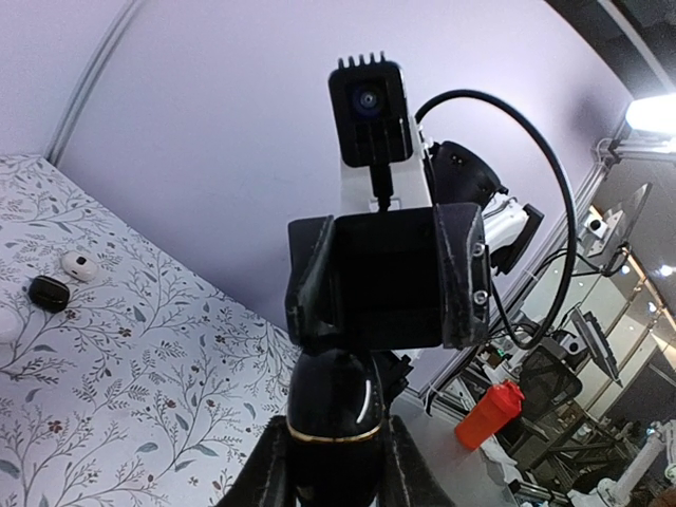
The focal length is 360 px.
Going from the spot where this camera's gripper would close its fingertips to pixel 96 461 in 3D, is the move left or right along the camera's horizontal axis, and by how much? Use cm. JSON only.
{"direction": "left", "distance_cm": 21.1}

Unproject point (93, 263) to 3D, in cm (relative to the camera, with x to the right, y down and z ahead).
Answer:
(-34.1, 2.1, 43.1)

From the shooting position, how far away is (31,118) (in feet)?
1.65

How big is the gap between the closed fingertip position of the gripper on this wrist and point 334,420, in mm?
30

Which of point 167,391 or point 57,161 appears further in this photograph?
point 57,161

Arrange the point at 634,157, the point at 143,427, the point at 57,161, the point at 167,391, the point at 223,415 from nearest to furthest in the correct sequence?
1. the point at 143,427
2. the point at 167,391
3. the point at 223,415
4. the point at 634,157
5. the point at 57,161

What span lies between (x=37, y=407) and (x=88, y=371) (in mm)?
81

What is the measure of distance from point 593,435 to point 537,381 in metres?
1.58

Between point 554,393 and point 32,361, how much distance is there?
88.90 inches

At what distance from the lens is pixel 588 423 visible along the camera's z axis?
2.58 meters

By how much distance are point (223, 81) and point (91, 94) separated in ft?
1.04

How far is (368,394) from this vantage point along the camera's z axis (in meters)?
0.08

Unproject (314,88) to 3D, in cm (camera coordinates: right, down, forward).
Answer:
(-3.8, -30.0, 62.9)

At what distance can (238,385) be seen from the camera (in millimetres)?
466

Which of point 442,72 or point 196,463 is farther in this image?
point 442,72

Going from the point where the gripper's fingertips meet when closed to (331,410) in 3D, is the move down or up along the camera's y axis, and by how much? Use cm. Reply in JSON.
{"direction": "up", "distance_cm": 1.8}

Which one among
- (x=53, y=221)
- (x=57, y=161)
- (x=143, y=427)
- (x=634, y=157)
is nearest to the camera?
(x=143, y=427)

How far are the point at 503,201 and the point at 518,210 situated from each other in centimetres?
2.7

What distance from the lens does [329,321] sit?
0.14m

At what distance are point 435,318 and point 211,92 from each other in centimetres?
63.5

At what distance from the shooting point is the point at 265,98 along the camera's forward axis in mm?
632

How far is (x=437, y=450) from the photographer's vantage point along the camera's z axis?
61.0 cm

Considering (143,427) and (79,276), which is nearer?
(143,427)

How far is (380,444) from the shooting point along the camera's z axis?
0.07 meters

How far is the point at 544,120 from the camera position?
64.5cm

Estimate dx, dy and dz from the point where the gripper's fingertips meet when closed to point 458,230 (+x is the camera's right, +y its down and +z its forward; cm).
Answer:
(4.7, -5.8, 3.7)

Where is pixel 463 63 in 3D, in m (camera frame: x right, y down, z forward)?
(0.254, -0.365, 0.618)
